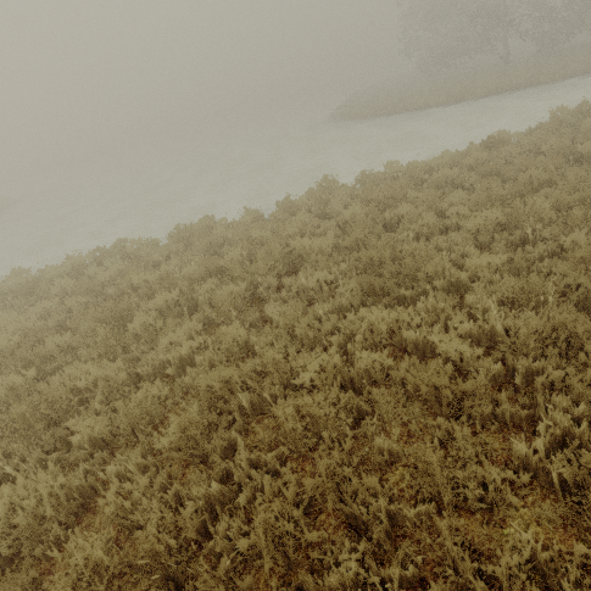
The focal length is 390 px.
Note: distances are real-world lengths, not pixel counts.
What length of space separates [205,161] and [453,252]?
26086 mm

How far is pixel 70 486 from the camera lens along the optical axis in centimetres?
433

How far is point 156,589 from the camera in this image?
124 inches

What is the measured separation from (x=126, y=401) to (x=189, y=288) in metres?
3.10

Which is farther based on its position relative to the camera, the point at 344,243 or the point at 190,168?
the point at 190,168

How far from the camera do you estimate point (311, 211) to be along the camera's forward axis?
10.8m

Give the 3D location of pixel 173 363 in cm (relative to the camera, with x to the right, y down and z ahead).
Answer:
(-174, 95, 581)

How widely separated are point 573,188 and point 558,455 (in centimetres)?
626

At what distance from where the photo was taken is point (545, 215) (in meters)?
6.35

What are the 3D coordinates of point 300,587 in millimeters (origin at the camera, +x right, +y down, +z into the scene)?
(46, 2140, 3044)

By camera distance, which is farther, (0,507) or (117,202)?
(117,202)

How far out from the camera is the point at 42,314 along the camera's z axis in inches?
341

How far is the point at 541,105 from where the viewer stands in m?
16.9

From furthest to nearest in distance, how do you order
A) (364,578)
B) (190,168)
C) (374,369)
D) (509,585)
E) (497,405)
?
(190,168)
(374,369)
(497,405)
(364,578)
(509,585)

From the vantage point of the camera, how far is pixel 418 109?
79.2ft

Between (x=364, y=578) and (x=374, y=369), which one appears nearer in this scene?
(x=364, y=578)

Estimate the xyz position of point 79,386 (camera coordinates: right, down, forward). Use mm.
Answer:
(-2856, 1189, 5487)

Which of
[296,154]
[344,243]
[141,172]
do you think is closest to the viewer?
[344,243]

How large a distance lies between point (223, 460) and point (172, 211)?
48.8ft

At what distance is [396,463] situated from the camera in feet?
12.5

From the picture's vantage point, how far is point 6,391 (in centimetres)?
584
